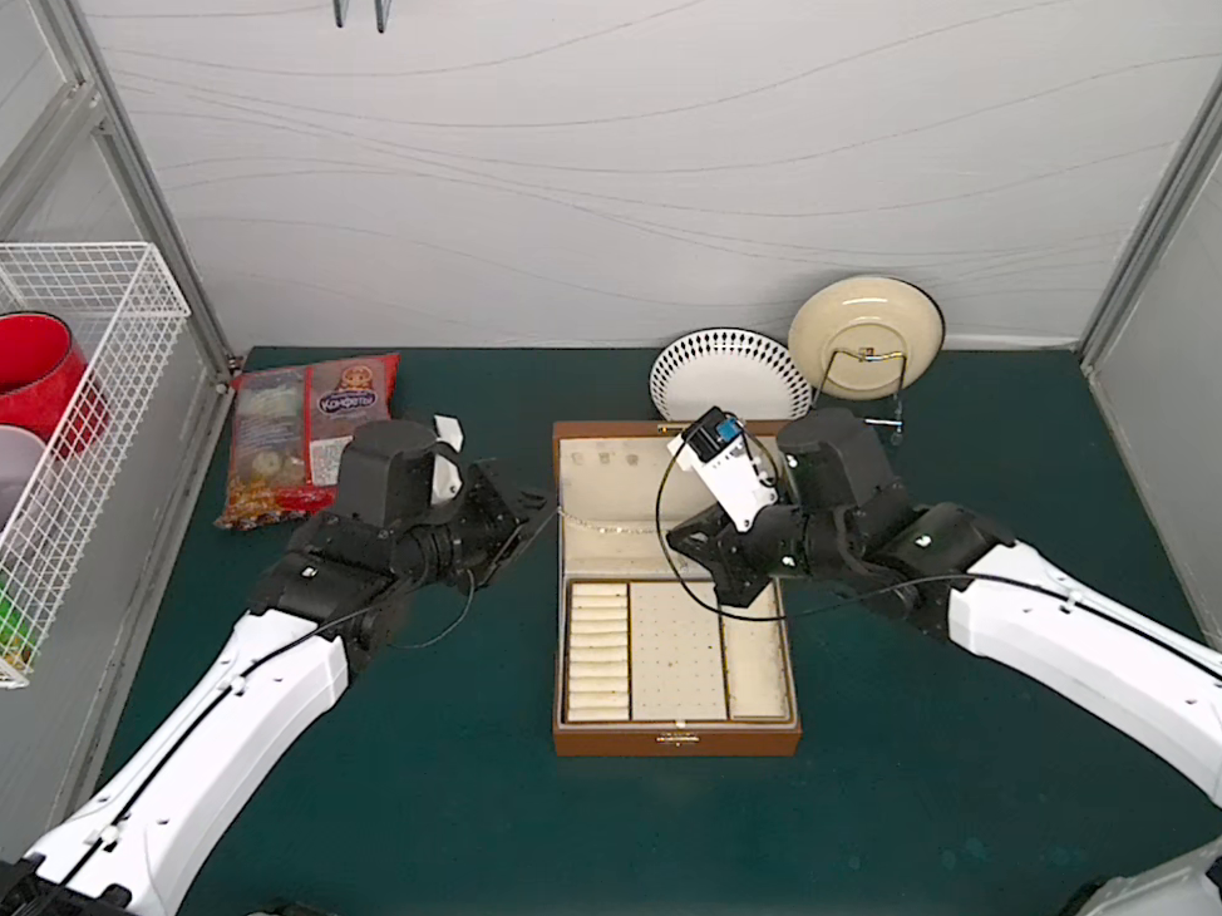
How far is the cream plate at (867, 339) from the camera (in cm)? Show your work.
Physical size ≈ 18.1 cm
Edges: (788, 339), (946, 339)
Size in pixels = 946 - 788 = 158 px
Focal length ≈ 920 px
Depth = focal length * physical size / size in pixels = 920 * 18.1 / 158 = 105.4 cm
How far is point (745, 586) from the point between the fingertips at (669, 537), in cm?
10.7
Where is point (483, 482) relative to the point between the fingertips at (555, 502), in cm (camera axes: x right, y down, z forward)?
-4.8, -2.2, -9.4
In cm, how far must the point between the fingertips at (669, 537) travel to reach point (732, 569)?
10.9
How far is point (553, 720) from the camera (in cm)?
85.4
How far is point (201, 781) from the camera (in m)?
0.462
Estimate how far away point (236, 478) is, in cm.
106.3
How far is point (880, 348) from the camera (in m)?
1.068
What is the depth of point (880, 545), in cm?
63.4
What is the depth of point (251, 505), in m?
1.040
